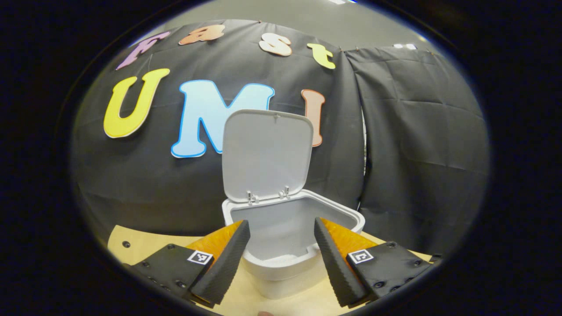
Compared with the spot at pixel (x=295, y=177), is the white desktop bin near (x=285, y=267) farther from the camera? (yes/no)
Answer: No
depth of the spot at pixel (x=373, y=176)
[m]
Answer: 0.726 meters
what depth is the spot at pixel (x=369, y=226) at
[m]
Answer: 0.679 meters
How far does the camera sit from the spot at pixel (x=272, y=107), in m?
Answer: 0.560 meters
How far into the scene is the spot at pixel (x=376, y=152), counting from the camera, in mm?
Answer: 712 millimeters
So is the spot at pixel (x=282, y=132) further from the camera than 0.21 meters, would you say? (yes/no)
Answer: Yes
